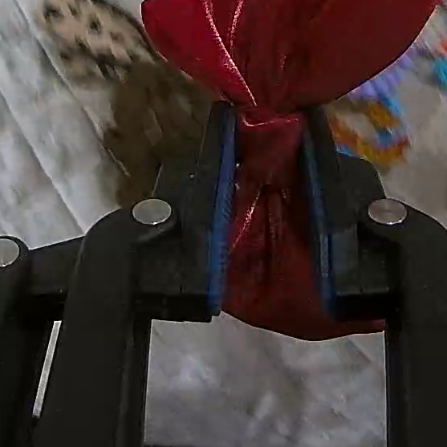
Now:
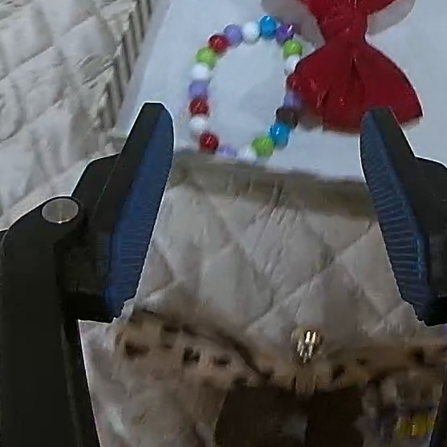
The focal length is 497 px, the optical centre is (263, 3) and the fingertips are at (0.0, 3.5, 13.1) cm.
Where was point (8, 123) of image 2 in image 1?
out of view
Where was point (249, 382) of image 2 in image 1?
[142, 60]
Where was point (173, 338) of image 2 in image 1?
[80, 3]
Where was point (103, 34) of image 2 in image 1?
out of view
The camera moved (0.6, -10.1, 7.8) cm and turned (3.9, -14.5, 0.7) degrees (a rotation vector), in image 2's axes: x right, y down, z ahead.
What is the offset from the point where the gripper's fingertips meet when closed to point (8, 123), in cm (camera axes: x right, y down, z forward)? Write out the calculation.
Same point in image 1: out of view, so can't triangulate
Depth by eye: about 22.8 cm
Right of the camera: about -13.2 cm
Down from the camera: about 6.2 cm
Offset = (right, down, depth) - fingertips = (-13.2, 6.2, 22.8) - (0.0, 3.5, 13.1) = (-13.2, 2.7, 9.7) cm
Between the fingers? no
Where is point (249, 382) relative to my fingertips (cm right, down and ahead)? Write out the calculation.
Same point in image 1: (142, 60)
Lens distortion: too large to triangulate
Depth by eye: about 14.6 cm
Right of the camera: about -0.5 cm
Down from the camera: about 14.2 cm
Offset = (right, down, depth) - fingertips = (-0.5, 14.2, 14.6) - (0.0, 3.5, 13.1) = (-0.5, 10.7, 1.5) cm
Between the fingers? no
